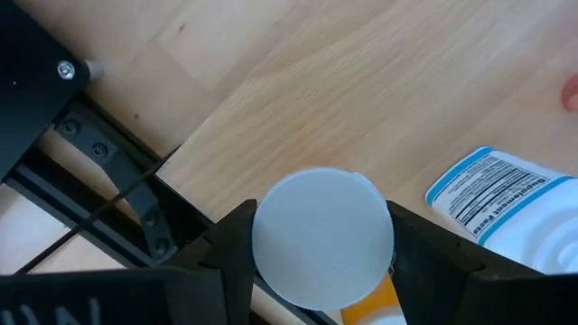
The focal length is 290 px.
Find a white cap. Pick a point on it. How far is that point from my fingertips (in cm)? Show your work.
Where the fingertips would meet: pixel (318, 216), depth ~ 11.0 cm
White cap: pixel (323, 227), depth ~ 9.0 cm
Forward = object depth - fingertip depth = 9.0 - 11.0 = -2.0 cm
Right of the fingertips ~ 0.0 cm
Down from the fingertips ~ 0.0 cm
Total distance = sqrt(forward**2 + right**2 + down**2) = sqrt((-2.0)**2 + 0.0**2 + 0.0**2) = 2.0 cm
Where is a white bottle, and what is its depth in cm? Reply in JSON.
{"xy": [508, 199], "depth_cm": 12.8}
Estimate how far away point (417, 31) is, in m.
0.15
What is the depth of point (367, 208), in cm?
9.0
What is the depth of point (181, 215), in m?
0.18
